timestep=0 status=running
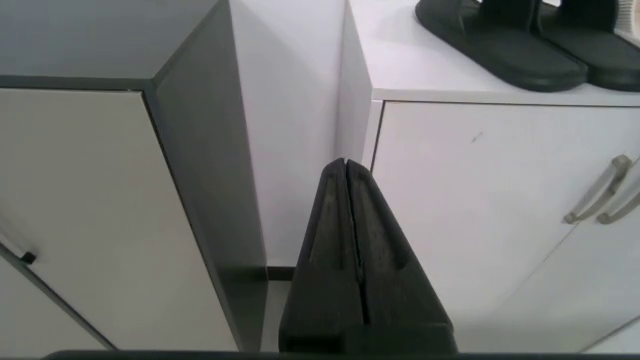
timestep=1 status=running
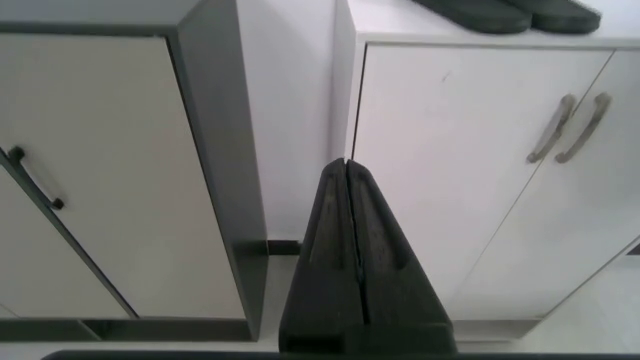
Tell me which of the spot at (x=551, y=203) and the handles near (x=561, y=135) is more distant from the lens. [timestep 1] The spot at (x=551, y=203)
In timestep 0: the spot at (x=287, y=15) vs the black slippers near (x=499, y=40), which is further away The spot at (x=287, y=15)
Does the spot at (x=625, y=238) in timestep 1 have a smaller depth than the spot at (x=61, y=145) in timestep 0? No
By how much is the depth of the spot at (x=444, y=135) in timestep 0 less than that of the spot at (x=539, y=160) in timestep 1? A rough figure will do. 12 cm
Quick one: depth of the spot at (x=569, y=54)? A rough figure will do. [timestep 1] 28 cm
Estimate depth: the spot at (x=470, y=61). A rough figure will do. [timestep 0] 25 cm
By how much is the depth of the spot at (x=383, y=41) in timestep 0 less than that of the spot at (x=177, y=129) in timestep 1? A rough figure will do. 6 cm
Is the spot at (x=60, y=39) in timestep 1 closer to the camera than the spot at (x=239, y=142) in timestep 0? Yes
